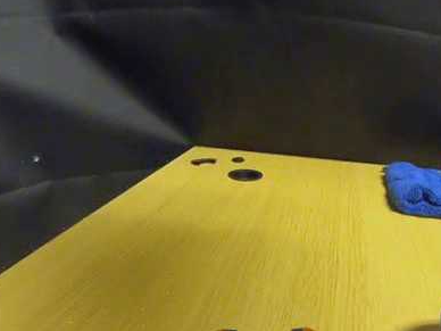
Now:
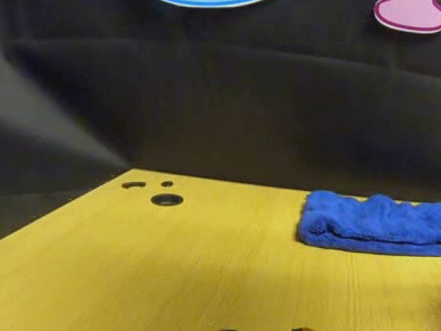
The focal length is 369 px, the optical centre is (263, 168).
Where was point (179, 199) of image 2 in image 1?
[257, 174]
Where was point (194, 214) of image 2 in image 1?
[280, 188]
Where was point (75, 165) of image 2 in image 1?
[135, 144]
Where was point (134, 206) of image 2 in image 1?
[213, 182]
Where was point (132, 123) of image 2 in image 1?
[199, 98]
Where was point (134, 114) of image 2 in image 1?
[206, 87]
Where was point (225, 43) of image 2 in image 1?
[307, 14]
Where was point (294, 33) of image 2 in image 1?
[377, 6]
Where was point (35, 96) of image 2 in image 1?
[93, 71]
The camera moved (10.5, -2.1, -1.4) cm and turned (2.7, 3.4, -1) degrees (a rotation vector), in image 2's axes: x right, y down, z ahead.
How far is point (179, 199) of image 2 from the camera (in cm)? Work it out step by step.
Same point in image 1: (257, 174)
Lens distortion: too large to triangulate
Estimated depth ≈ 64.3 cm
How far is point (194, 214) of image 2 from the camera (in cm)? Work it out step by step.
Same point in image 1: (280, 188)
Lens distortion: too large to triangulate
Estimated depth ≈ 58.8 cm
